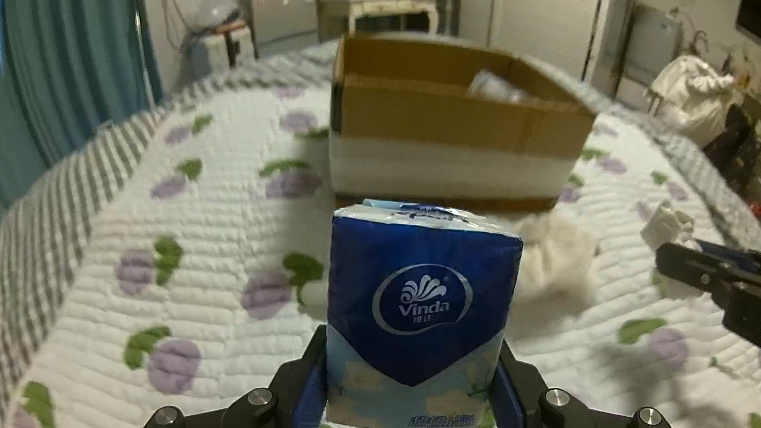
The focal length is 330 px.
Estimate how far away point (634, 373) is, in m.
0.157
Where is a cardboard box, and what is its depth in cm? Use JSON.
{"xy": [410, 137], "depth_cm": 21.7}
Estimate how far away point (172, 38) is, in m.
1.237
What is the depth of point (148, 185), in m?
0.271
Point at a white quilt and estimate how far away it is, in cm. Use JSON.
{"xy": [187, 263], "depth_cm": 22.6}
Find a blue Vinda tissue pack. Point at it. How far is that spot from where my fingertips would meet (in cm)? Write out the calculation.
Where the fingertips would meet: pixel (404, 336), depth ~ 13.1 cm
Blue Vinda tissue pack: pixel (422, 282), depth ~ 8.0 cm
Forward = object depth - fingertip depth = 8.0 - 13.1 = -5.1 cm
Right of the fingertips ~ 0.5 cm
Down from the fingertips ~ -2.7 cm
Straight-line distance = sqrt(forward**2 + right**2 + down**2) = sqrt((-5.1)**2 + 0.5**2 + (-2.7)**2) = 5.8 cm
